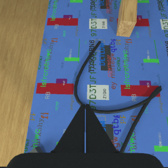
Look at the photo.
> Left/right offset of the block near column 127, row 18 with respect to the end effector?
Should be 8.4 centimetres to the right.
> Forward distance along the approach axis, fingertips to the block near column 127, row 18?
I'd say 13.8 centimetres.
